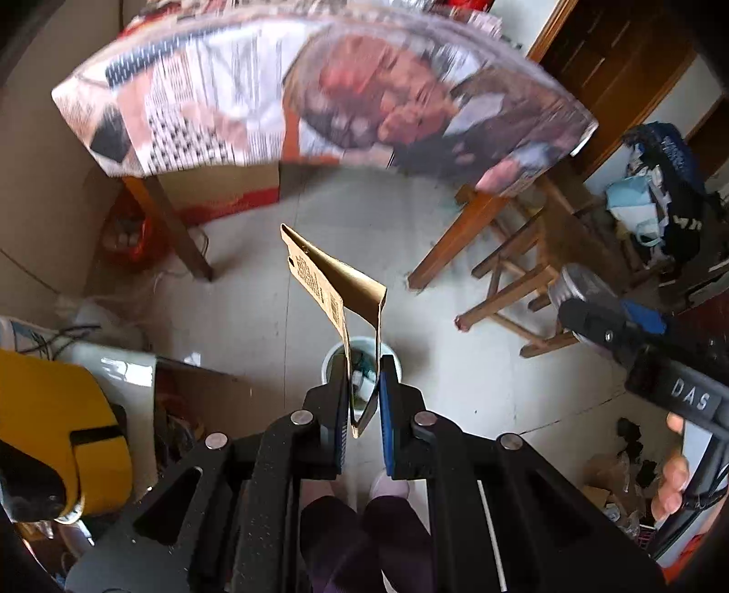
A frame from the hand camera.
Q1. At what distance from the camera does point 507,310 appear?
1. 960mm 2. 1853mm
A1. 1. 960mm

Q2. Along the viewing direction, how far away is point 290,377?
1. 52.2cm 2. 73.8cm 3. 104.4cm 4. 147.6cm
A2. 2. 73.8cm

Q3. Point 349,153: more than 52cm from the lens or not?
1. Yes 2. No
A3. 2. No

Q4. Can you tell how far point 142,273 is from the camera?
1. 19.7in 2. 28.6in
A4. 2. 28.6in

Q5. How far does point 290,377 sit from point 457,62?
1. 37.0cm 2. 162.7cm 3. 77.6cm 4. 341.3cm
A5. 3. 77.6cm

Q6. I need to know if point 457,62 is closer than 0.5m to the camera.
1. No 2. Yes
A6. 2. Yes

